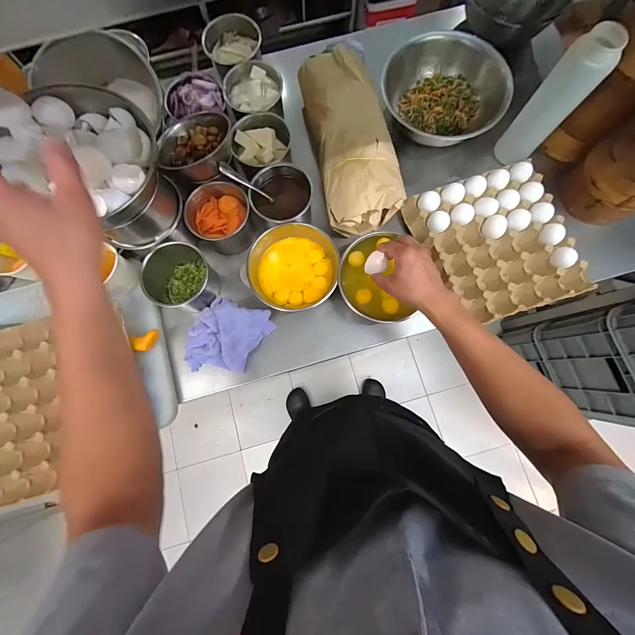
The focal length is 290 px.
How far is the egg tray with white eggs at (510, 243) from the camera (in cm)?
57.7
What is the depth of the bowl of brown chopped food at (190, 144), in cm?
55.2
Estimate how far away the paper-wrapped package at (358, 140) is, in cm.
60.1
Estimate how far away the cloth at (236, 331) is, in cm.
54.7
